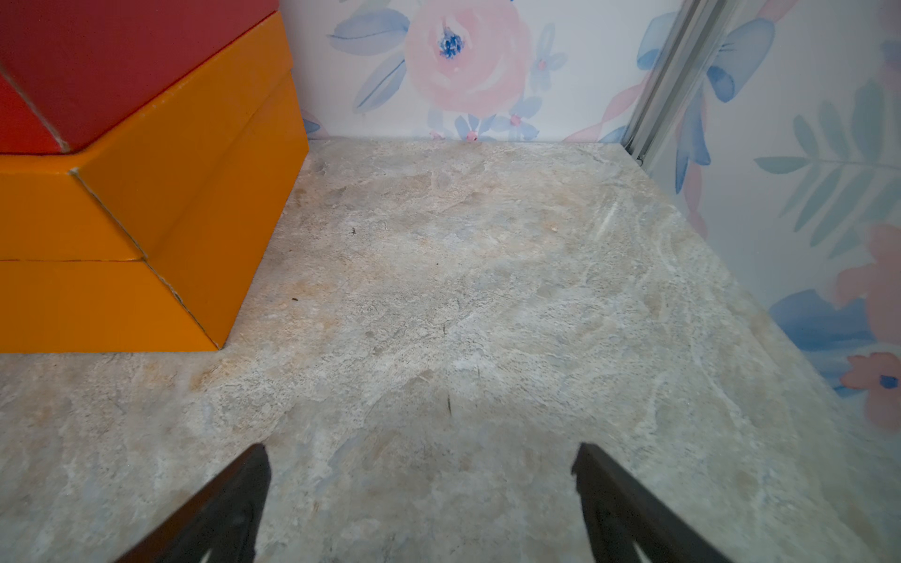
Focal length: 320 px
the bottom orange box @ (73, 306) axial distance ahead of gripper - 7.4 centimeters.
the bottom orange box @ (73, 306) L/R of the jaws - Left.
